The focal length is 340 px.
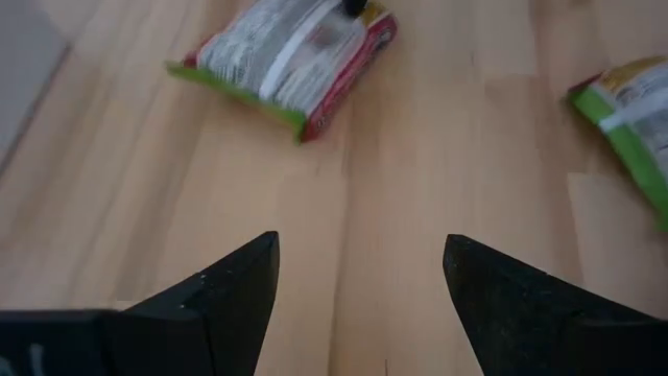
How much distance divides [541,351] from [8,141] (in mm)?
352

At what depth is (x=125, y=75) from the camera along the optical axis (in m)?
0.278

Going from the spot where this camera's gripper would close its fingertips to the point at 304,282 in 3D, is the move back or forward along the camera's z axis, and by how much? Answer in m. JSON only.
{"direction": "forward", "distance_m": 0.089}

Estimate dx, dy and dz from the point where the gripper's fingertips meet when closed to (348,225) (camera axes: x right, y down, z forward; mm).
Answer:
(-3, 2, 102)

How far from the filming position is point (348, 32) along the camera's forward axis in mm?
236

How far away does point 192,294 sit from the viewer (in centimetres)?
6.5

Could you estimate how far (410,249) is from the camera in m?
0.202

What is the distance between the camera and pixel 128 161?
0.797ft

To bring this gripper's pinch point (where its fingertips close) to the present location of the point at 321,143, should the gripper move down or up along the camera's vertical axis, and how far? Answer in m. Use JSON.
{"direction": "up", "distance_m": 0.052}

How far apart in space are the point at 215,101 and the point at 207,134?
29mm

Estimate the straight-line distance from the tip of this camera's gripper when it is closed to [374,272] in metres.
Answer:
0.094

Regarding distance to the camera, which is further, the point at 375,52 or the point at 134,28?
the point at 134,28

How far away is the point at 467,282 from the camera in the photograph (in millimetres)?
91

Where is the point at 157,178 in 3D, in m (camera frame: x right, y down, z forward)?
(-0.126, -0.009, 0.236)

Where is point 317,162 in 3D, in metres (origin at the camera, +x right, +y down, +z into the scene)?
(-0.013, -0.020, 0.231)

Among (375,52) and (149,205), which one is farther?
(375,52)

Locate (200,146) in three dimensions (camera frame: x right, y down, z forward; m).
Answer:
(-0.098, -0.032, 0.243)

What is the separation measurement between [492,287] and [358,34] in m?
0.208

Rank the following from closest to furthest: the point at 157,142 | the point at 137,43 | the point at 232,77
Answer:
the point at 232,77
the point at 157,142
the point at 137,43

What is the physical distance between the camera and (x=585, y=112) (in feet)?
0.715

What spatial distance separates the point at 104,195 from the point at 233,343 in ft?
0.712

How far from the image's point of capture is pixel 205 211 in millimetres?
223

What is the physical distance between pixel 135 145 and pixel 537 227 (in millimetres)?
279

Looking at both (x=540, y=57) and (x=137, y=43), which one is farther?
(x=137, y=43)

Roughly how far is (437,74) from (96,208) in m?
0.261

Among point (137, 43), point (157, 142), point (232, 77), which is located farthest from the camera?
point (137, 43)

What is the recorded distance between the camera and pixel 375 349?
182mm
